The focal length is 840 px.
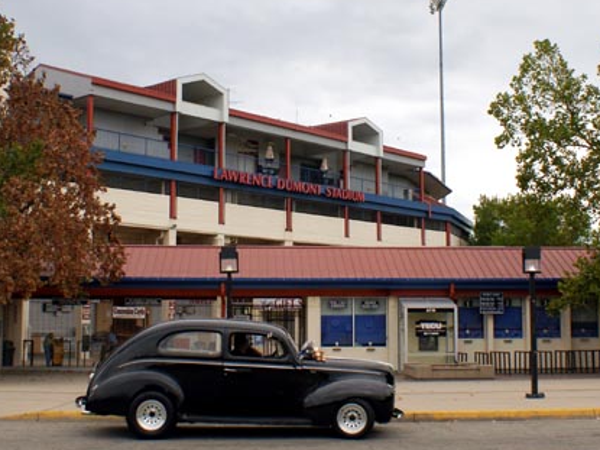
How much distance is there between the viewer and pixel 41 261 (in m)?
22.5

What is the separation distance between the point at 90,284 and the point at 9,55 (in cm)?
715

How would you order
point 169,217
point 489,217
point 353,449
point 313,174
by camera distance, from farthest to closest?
point 489,217
point 313,174
point 169,217
point 353,449

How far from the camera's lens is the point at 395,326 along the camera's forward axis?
2630cm

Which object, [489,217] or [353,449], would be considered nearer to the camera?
[353,449]

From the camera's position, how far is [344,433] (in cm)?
1241

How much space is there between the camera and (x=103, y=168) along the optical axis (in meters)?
42.3

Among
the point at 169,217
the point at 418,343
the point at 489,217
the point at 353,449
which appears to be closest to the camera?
the point at 353,449

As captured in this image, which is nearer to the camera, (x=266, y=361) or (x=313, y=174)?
(x=266, y=361)

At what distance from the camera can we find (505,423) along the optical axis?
573 inches

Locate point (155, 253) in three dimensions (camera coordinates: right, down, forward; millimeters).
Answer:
(-4785, 964, 27975)

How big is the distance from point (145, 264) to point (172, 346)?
1505 centimetres

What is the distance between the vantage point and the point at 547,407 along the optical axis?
620 inches

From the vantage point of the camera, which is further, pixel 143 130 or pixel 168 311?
pixel 143 130

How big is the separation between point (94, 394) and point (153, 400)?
0.87 meters

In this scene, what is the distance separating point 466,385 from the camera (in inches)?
815

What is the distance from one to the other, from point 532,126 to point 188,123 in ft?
84.9

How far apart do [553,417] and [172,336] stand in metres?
7.30

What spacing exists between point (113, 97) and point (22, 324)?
17.6 m

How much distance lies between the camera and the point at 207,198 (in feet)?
155

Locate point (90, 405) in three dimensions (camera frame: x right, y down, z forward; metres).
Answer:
(-3.07, 2.65, 12.34)

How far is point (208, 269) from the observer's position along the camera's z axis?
88.6 feet

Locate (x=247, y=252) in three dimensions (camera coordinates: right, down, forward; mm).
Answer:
(-1714, 912, 27779)
